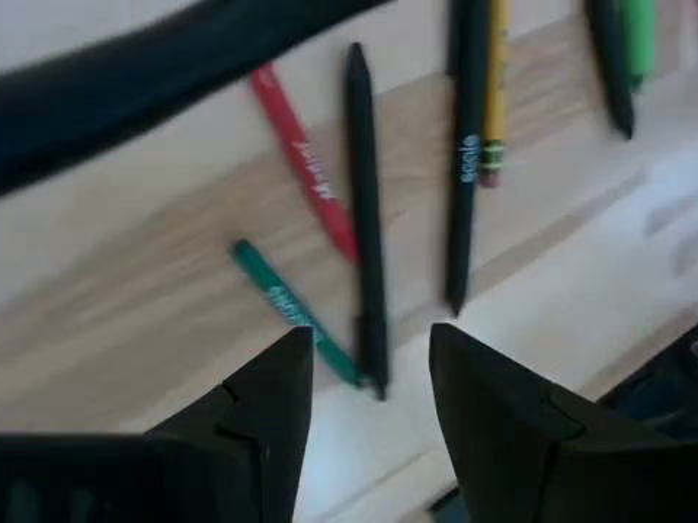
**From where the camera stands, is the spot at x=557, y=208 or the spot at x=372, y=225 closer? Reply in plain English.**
The spot at x=372, y=225 sits closer.

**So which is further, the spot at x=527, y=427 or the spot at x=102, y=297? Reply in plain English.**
It would be the spot at x=102, y=297.

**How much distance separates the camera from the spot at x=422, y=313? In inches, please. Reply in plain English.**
Roughly 8.5 inches.

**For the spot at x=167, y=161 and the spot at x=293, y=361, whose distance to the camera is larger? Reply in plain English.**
The spot at x=167, y=161 is more distant.

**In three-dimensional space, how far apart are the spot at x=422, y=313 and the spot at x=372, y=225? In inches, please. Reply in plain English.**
The distance is about 2.2 inches.

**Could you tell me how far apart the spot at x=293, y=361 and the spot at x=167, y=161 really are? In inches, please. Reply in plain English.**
About 3.6 inches.

